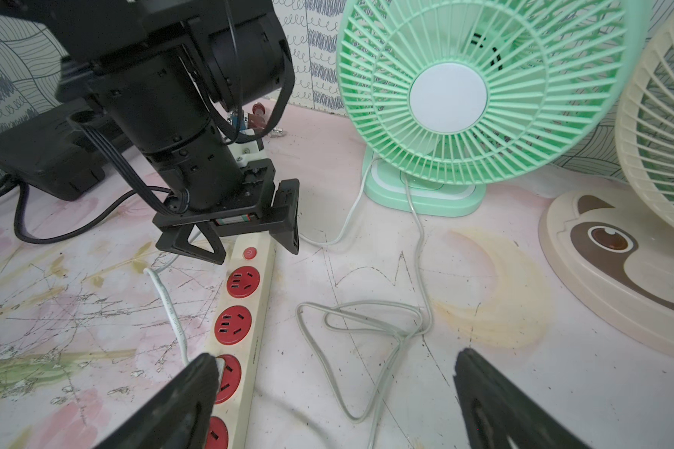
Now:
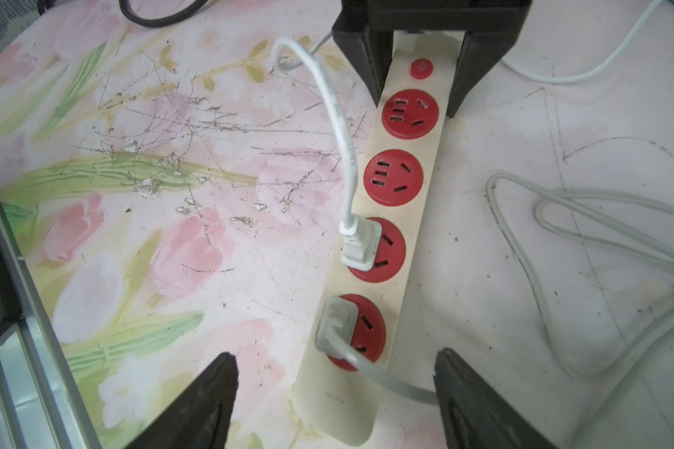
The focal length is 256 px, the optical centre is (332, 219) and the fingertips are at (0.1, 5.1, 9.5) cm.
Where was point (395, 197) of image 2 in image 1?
[234, 338]
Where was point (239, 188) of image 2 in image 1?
[119, 362]
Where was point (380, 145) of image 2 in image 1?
[225, 304]
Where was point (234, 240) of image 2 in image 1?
[111, 412]
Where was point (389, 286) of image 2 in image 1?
[231, 402]
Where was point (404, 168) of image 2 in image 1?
[239, 317]
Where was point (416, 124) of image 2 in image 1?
[247, 287]
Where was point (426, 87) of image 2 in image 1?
[252, 263]
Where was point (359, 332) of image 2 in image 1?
[209, 444]
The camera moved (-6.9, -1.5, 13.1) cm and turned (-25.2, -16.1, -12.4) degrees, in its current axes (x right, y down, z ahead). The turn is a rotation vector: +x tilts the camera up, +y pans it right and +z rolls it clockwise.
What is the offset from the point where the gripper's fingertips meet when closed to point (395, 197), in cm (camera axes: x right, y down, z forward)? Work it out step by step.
In image 1: (234, 338)
Lens distortion: small
With the camera's turn undone = (234, 338) rotated by (25.2, 16.1, 12.4) degrees = (307, 202)
Disparity in x = 307 - 395 = -88 px
Pixels from centre = 307 - 332 = -25 px
Depth = (focal length · move right - pixels from centre · move ahead) / disparity = (256 · (-6.9) - (-25) · 13.1) / (-88) = (-1766.4 - (-327.5)) / (-88) = -1438.9 / (-88) = 16.4 cm
Right of the camera = (x - centre x) · depth / focal length = (395 - 332) · 16.4 / 256 = 4.0 cm
Down from the camera = (y - centre y) · depth / focal length = (197 - 219) · 16.4 / 256 = -1.4 cm
Offset = (right, down, depth) - fingertips = (4.0, -1.4, 16.4) - (0.1, 5.1, 9.5) = (3.9, -6.5, 6.9) cm
Between the fingers? no
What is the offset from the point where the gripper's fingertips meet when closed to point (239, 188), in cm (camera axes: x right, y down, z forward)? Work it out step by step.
In image 1: (119, 362)
Lens distortion: small, but non-square pixels can throw off triangulation
Estimated depth ≈ 21.8 cm
Right of the camera ≈ -8.0 cm
Down from the camera ≈ -2.5 cm
Offset = (right, down, depth) - fingertips = (-8.0, -2.5, 21.8) - (0.1, 5.1, 9.5) = (-8.1, -7.6, 12.3) cm
Between the fingers? no
